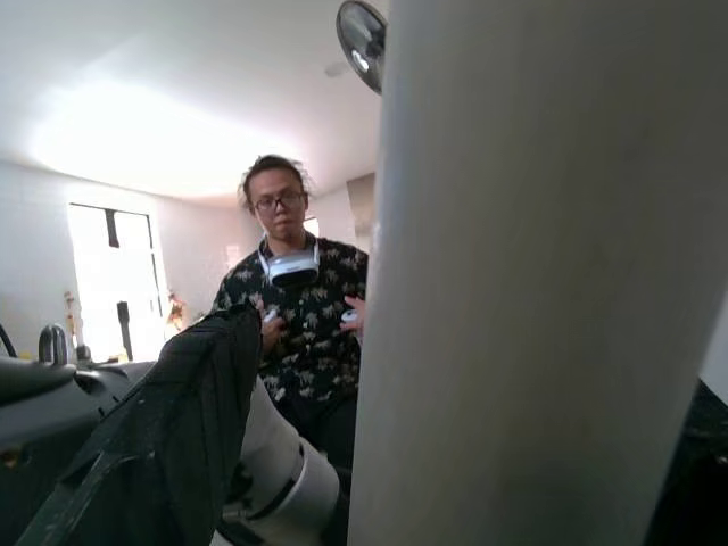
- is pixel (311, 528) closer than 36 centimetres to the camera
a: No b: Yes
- b
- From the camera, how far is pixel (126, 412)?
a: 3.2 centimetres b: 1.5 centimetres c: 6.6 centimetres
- c
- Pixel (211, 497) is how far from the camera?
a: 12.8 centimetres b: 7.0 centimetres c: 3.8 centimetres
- b
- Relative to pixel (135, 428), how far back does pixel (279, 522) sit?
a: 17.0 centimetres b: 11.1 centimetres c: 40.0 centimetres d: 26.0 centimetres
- a
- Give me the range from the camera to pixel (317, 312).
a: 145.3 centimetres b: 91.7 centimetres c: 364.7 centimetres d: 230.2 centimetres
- a
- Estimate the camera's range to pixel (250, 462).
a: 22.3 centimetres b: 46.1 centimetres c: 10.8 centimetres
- a
